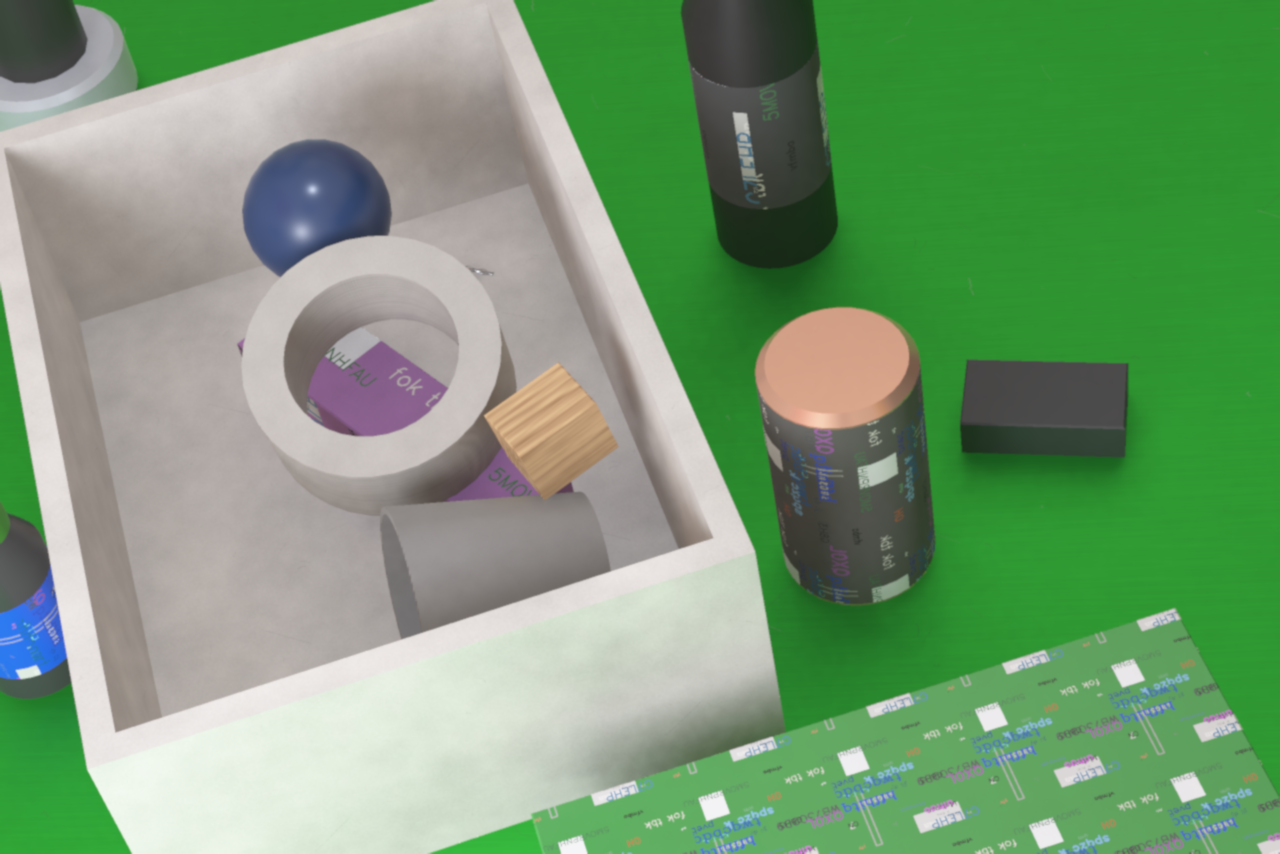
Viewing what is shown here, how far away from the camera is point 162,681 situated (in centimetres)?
110.6

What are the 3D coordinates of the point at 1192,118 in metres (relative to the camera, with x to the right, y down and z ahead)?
(0.273, -0.153, 1.256)

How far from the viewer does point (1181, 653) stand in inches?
38.46

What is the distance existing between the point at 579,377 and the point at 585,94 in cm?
20.6

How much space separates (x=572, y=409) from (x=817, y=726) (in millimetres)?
166

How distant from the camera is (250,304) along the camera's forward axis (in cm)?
125.8

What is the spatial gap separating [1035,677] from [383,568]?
30.9cm

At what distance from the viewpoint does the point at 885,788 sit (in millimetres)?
955

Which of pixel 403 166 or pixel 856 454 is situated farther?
pixel 403 166

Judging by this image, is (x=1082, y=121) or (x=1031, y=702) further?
(x=1082, y=121)

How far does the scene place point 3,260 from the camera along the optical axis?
112.8cm

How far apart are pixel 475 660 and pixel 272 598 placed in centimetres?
20.3

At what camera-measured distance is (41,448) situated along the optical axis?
104.7cm

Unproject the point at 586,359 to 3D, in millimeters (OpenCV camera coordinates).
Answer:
(-25, -32, 1200)

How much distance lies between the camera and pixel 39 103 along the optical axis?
52.70 inches

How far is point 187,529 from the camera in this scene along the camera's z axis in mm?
1164
